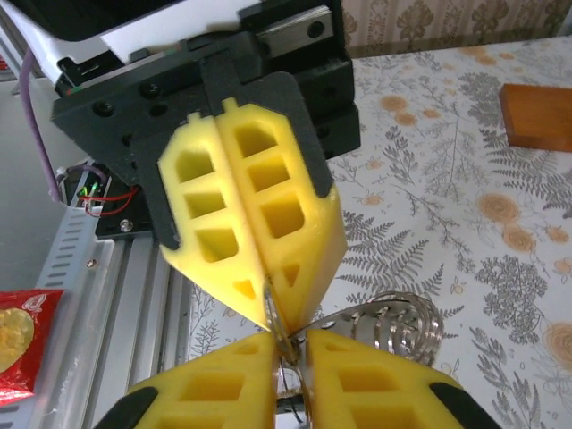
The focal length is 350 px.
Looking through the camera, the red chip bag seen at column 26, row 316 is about 292 millimetres away.
